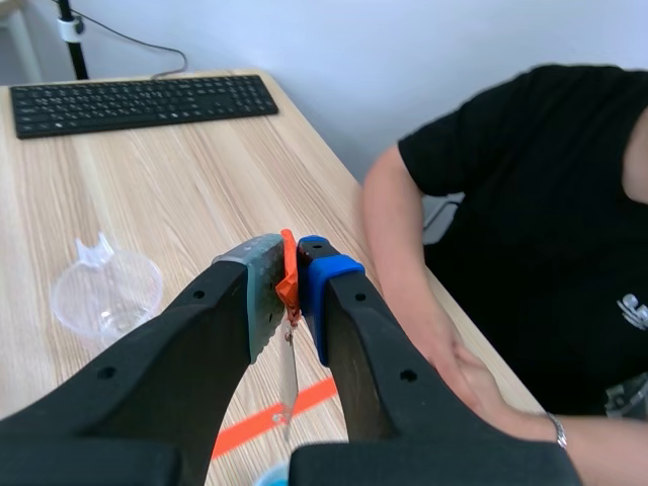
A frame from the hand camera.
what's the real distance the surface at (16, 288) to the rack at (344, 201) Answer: I can't spot any rack.
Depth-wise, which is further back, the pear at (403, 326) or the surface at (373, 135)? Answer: I'd need a view that shows the pear, and this one doesn't.
What is the distance between the black keyboard at (137, 100) and the surface at (486, 70), measured point to point? Answer: 62.9 cm.
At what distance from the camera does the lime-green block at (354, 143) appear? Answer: There isn't a lime-green block in this view.
